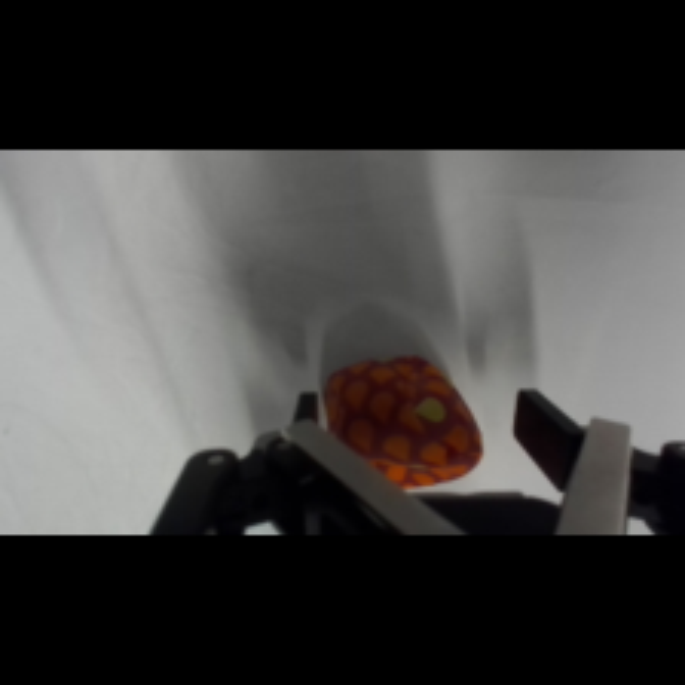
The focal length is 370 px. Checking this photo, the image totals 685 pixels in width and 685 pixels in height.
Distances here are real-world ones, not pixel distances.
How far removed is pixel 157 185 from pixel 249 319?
0.232 ft

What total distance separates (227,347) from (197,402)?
3.5cm

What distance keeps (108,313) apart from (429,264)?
0.16 meters

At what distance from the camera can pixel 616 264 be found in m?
0.18

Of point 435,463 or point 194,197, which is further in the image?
point 194,197

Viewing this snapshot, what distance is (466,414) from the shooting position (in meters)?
0.15

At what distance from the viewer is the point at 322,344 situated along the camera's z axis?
0.18m

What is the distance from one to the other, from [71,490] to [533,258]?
0.894ft

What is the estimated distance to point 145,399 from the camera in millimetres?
192

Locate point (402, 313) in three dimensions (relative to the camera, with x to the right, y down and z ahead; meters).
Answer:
(0.029, -0.017, 0.181)

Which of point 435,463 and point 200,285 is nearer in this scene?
point 435,463

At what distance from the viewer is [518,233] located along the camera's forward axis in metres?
0.17

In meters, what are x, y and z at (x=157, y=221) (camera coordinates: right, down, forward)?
(-0.084, -0.057, 0.168)

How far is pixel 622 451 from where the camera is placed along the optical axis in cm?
9.7

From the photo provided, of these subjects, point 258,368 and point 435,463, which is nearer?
point 435,463

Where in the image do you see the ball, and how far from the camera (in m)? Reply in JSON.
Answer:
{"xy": [402, 420], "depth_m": 0.138}

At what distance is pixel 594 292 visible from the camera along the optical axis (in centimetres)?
17.9

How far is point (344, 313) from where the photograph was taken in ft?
0.59
